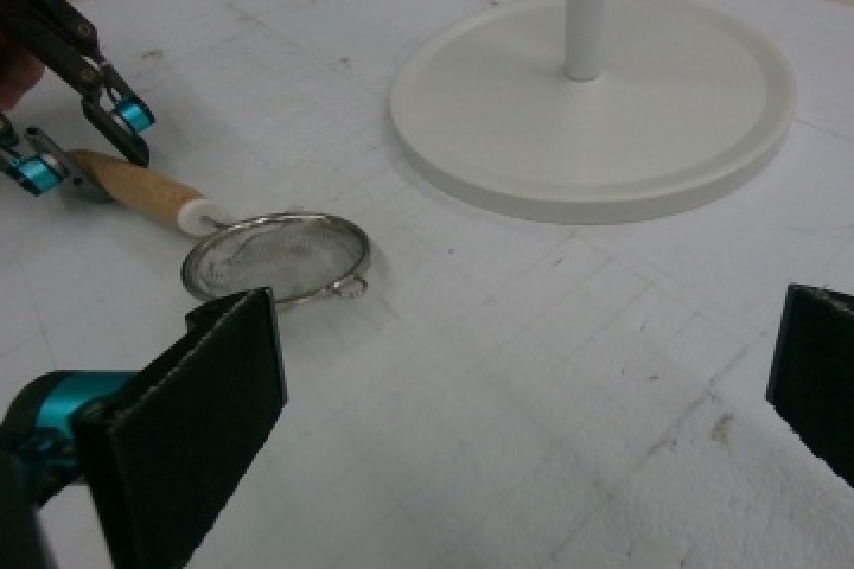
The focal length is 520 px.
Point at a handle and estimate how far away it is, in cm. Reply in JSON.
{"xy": [150, 193], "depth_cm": 23.7}
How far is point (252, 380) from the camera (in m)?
0.08
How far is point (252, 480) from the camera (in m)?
0.16
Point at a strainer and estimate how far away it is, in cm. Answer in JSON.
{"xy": [297, 252], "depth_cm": 22.6}
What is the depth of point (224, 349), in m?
0.07
